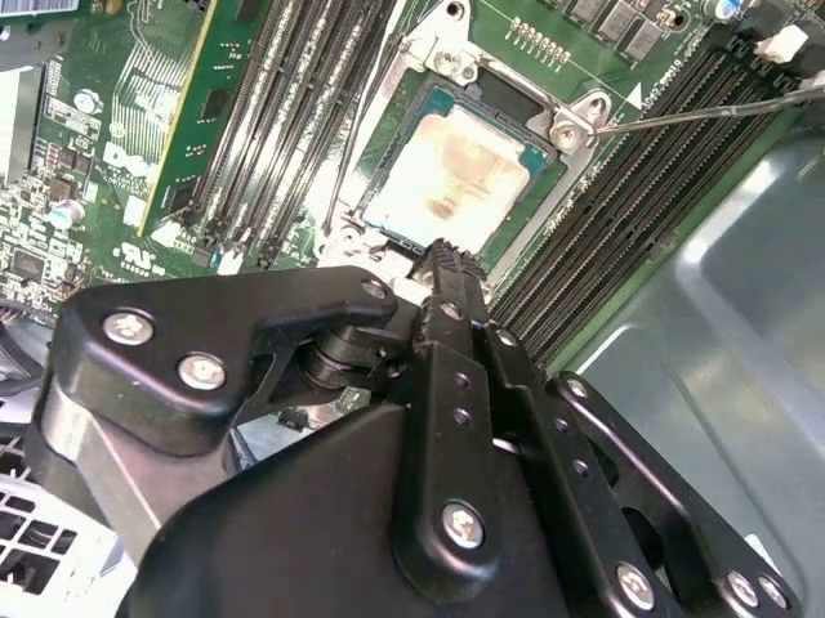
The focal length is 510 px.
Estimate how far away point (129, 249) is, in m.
0.200
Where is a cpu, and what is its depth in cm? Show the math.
Position in the image: (451, 180)
Opposite edges: (416, 247), (493, 119)
Apparent span = sqrt((493 - 416)**2 + (247 - 119)**2) = 149 px
Actual span ~ 5.2 cm
Distance from the camera = focal length * actual span / apparent span = 510 * 5.2 / 149 = 17.8 cm
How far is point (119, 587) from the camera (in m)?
0.185
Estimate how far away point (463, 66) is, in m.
0.159
